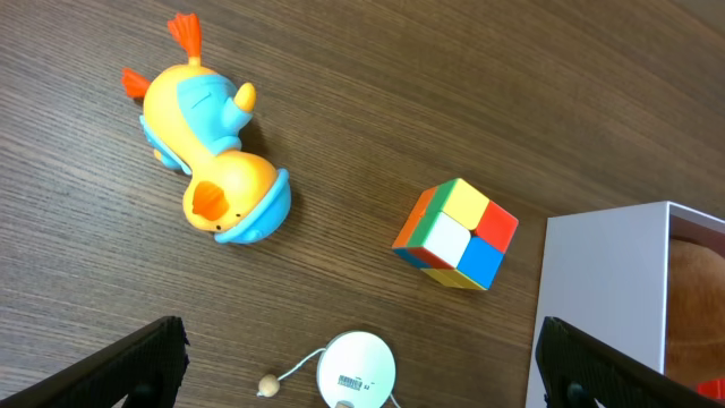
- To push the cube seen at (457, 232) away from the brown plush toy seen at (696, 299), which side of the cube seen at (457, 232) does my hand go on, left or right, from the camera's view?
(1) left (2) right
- (2) right
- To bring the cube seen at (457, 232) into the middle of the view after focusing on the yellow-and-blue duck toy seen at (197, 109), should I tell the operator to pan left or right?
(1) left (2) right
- (2) right
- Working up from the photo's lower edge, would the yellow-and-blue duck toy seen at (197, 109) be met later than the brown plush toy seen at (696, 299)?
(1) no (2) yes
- (2) yes
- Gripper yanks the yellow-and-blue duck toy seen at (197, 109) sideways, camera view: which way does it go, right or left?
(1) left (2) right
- (2) right
